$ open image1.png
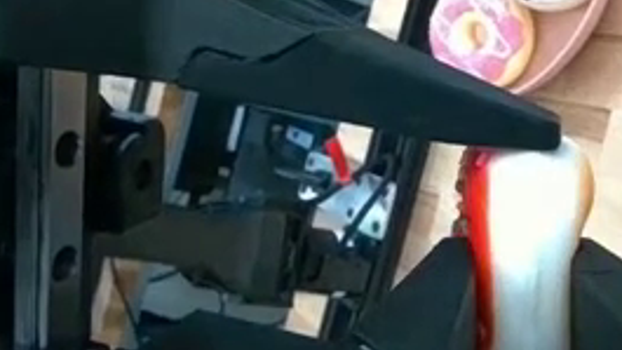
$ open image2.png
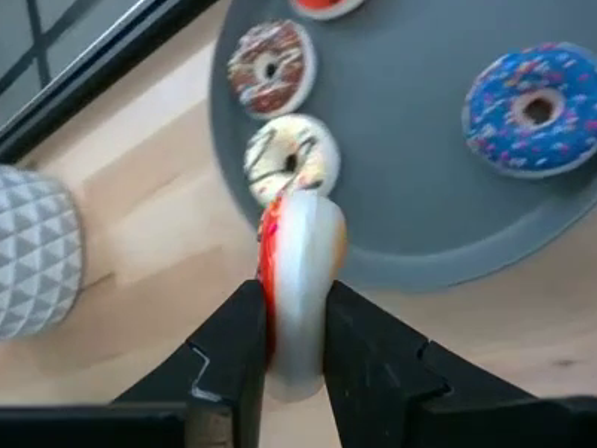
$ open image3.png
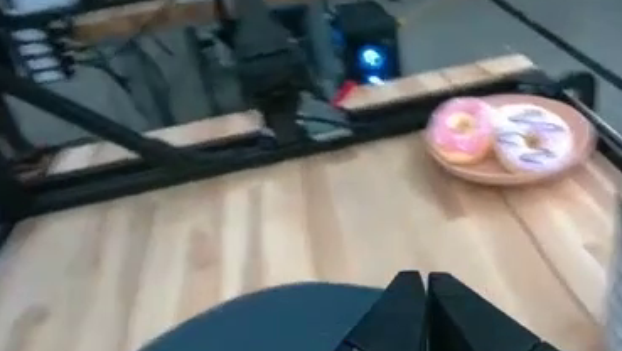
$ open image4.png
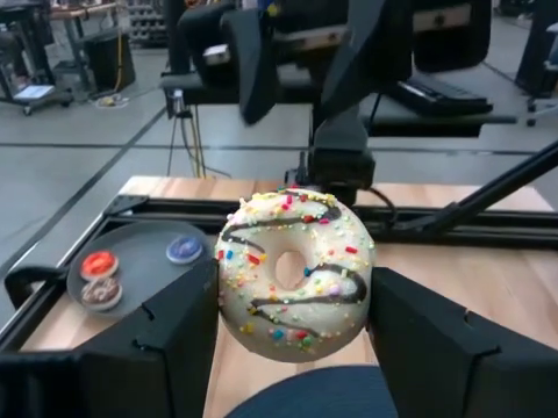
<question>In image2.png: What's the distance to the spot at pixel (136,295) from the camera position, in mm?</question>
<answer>316 millimeters.</answer>
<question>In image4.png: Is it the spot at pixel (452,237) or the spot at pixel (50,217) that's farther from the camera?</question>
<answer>The spot at pixel (50,217).</answer>
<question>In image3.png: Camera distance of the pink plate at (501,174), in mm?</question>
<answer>587 millimeters.</answer>
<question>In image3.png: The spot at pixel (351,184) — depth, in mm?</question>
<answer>671 millimeters.</answer>
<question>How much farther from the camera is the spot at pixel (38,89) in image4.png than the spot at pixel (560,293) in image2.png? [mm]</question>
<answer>3593 millimeters.</answer>
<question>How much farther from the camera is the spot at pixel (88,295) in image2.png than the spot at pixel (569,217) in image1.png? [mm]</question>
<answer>245 millimeters.</answer>
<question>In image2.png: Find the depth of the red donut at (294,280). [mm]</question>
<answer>96 millimeters.</answer>
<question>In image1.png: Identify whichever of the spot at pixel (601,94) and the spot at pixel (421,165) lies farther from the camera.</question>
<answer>The spot at pixel (421,165).</answer>
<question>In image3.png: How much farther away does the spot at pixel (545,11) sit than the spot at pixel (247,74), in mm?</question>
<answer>2810 millimeters.</answer>
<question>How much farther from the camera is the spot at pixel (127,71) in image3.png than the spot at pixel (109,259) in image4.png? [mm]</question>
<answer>1340 millimeters.</answer>
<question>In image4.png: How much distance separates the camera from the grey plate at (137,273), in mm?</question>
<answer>511 millimeters.</answer>
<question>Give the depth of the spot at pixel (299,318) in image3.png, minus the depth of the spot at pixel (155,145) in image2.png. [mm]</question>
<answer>182 millimeters.</answer>
